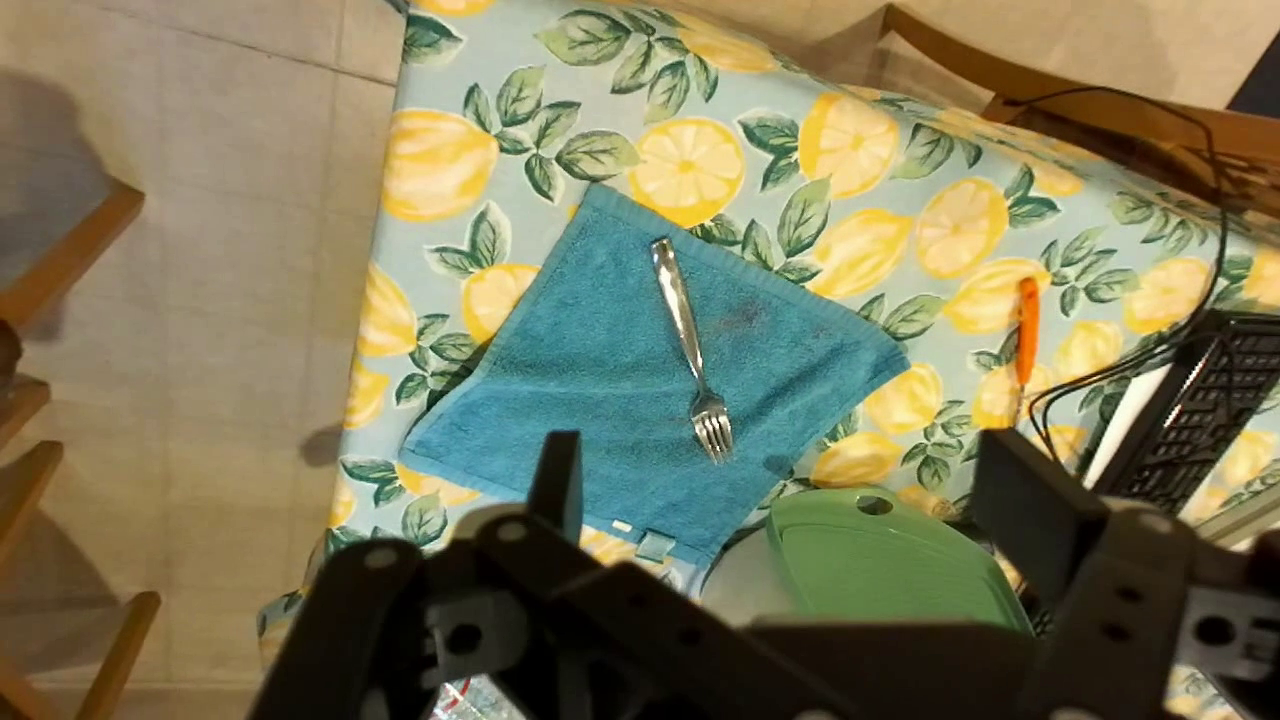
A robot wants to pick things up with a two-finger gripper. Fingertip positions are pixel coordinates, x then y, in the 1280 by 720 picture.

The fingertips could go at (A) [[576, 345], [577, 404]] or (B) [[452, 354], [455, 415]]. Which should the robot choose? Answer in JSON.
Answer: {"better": "A", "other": "slips"}

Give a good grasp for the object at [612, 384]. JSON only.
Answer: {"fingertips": [[539, 345], [541, 393]]}

